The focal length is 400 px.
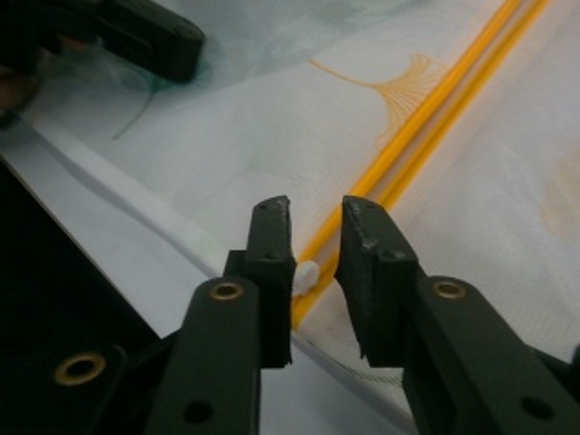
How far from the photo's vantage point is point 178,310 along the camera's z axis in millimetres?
143

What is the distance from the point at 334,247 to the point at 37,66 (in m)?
0.164

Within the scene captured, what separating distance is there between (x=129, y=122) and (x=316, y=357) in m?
0.154

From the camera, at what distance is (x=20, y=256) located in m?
0.259

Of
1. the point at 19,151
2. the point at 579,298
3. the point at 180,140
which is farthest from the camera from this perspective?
the point at 19,151

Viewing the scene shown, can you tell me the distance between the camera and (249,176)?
16.6 cm

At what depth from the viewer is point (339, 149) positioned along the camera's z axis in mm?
160

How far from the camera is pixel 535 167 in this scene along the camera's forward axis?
0.437ft

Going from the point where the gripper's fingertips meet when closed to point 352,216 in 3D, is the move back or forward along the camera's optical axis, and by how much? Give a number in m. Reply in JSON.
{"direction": "back", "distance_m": 0.025}

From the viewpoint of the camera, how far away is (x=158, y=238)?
0.538ft

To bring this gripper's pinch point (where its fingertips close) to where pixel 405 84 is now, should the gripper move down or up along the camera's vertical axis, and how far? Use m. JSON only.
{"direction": "up", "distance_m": 0.063}

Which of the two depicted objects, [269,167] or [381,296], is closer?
[381,296]

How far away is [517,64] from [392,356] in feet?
0.453

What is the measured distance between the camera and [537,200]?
128mm

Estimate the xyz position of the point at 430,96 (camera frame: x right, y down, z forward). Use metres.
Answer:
(0.057, -0.049, 0.159)

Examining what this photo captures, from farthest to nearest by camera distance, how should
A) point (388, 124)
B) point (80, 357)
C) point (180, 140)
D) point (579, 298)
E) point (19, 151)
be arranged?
point (19, 151) > point (180, 140) > point (388, 124) > point (579, 298) > point (80, 357)

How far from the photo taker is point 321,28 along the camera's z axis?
0.197m

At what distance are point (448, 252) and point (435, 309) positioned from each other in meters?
0.068

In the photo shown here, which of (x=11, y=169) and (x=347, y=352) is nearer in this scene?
(x=347, y=352)

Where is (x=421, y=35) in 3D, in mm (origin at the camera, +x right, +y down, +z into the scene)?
(60, -83, 178)

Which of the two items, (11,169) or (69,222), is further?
(11,169)

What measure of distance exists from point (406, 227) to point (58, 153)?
0.185m

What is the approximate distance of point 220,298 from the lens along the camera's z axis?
6.9 centimetres

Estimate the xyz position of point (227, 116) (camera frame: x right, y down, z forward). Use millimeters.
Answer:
(-30, -48, 188)

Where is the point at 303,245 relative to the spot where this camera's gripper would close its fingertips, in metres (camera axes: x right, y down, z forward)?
(-0.005, 0.003, 0.024)

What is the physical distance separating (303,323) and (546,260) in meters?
0.076

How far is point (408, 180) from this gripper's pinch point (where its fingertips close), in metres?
0.050
